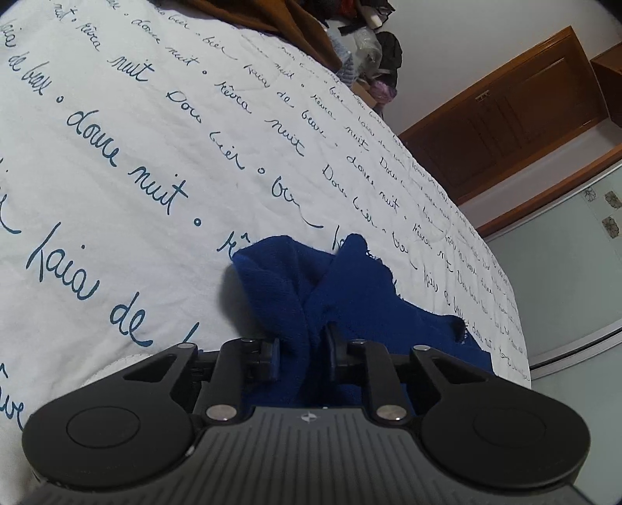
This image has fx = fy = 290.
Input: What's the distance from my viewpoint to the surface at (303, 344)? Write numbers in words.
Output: Thirteen centimetres.
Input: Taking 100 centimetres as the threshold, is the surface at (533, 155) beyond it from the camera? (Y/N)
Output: Y.
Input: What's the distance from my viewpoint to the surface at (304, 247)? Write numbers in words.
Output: Seventeen centimetres.
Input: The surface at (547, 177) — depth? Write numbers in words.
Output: One hundred sixty-nine centimetres.
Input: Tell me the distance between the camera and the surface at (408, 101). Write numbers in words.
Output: One hundred eighty-seven centimetres.
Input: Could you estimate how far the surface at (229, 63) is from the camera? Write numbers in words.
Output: Twenty-two centimetres.
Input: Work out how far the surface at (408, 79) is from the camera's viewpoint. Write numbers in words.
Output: One hundred seventy-three centimetres.
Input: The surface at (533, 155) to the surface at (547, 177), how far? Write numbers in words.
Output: Twenty-three centimetres.
